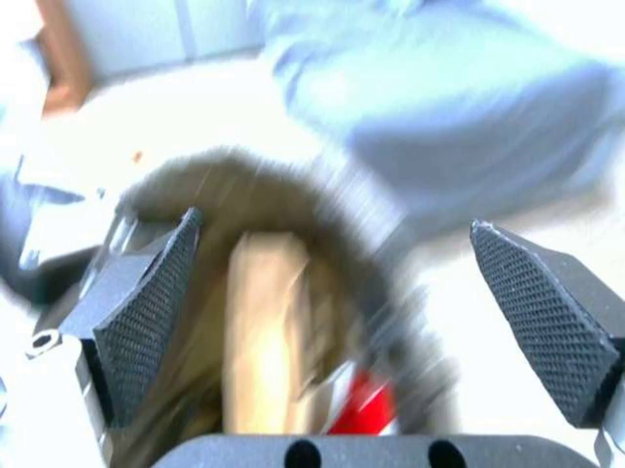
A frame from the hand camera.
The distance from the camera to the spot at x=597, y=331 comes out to 2.8 inches.
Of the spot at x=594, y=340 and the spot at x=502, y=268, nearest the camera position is the spot at x=594, y=340.
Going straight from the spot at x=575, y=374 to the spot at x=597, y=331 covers 0.4 inches.
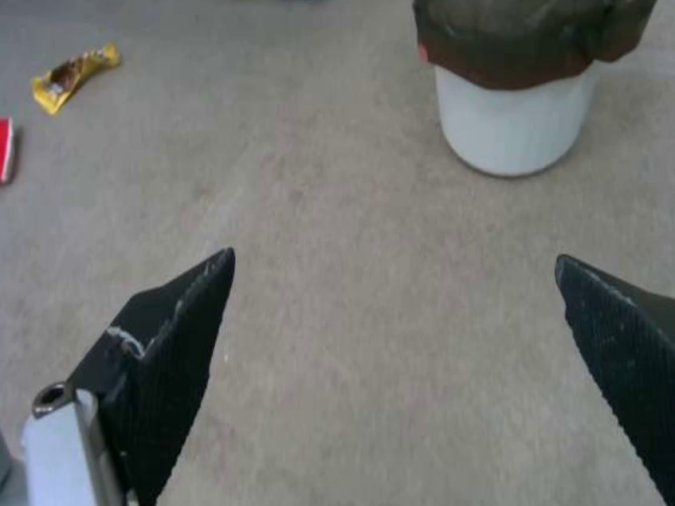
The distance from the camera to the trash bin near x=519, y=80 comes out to 16.1 inches.
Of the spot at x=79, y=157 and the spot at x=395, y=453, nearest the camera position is the spot at x=395, y=453.
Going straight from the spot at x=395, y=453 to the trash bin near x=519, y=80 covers 12.6 inches.
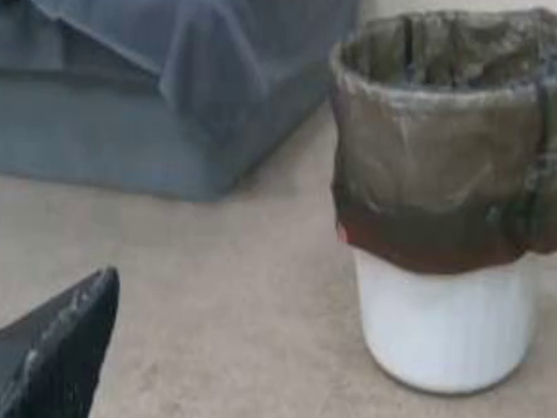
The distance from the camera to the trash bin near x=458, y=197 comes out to 21.7 inches.
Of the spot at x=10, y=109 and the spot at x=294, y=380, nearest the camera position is the spot at x=294, y=380.
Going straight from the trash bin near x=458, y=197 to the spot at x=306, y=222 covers 17.9 inches.
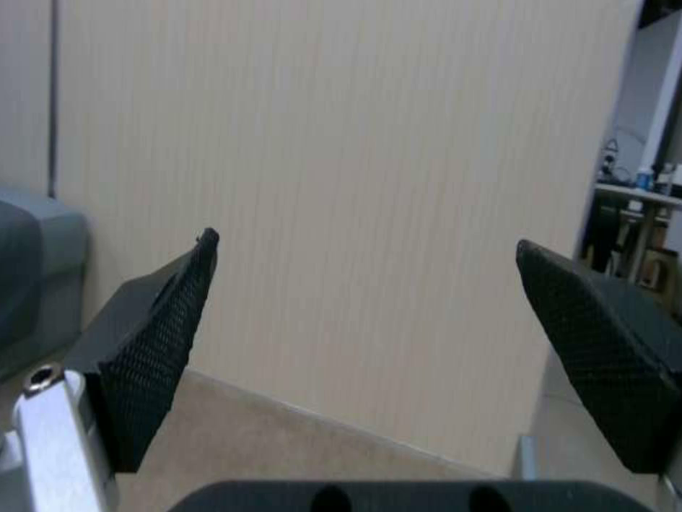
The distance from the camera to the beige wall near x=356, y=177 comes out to 34.5 inches.
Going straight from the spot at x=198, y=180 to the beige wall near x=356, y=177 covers 16.1 inches.
